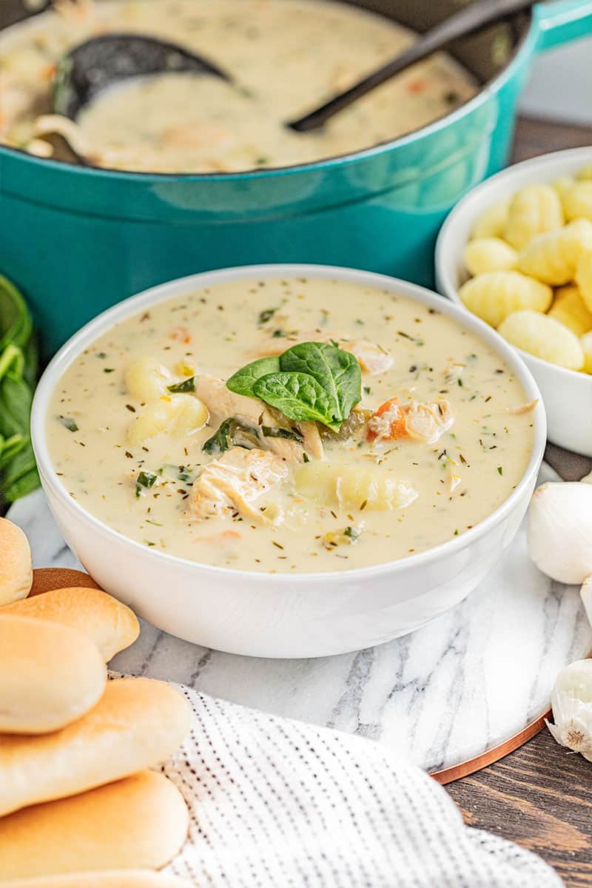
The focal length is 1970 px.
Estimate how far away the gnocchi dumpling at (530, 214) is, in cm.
74.4
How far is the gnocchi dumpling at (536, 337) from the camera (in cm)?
69.1
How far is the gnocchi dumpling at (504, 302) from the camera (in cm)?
71.3
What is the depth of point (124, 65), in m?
0.857
